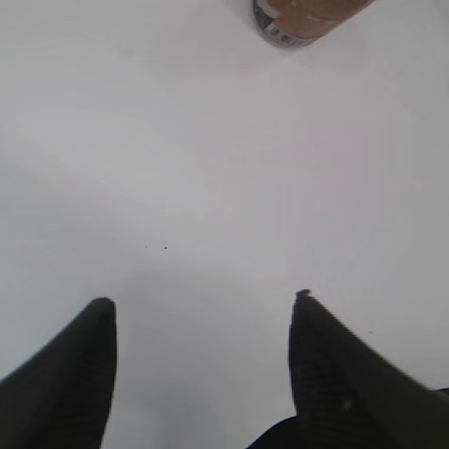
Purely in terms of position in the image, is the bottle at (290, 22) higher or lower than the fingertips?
higher
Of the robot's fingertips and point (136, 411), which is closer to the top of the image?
the robot's fingertips
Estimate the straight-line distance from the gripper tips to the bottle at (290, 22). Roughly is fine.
0.21 meters
